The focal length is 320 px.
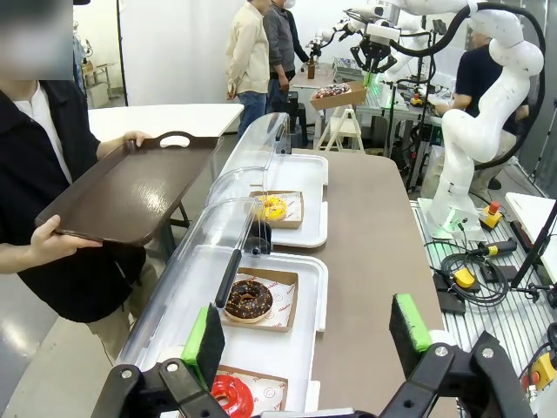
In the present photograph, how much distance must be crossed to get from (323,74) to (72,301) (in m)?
2.38

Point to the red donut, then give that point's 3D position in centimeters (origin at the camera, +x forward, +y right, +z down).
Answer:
[228,394], at (41.2, -7.3, 27.0)

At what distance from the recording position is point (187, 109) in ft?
5.23

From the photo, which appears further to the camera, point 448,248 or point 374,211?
point 448,248

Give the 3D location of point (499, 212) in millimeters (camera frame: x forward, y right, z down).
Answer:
(982, 833, -1)

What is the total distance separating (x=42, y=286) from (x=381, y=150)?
2.75 meters

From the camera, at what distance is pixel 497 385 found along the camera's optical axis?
6.5 cm

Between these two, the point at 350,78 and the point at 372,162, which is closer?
the point at 372,162

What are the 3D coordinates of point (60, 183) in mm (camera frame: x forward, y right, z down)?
(515, -425, -59)

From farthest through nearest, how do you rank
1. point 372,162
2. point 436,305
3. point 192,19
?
point 192,19 → point 372,162 → point 436,305

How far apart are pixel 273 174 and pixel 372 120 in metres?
2.19

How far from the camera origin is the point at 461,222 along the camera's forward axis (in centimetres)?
95.5

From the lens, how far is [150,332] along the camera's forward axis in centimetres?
50.5

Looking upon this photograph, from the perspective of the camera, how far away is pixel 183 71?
8.740 ft

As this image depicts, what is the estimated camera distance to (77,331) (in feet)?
4.67

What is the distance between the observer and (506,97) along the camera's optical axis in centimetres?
69.2

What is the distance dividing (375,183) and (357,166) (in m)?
0.11

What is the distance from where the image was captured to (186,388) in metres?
0.08
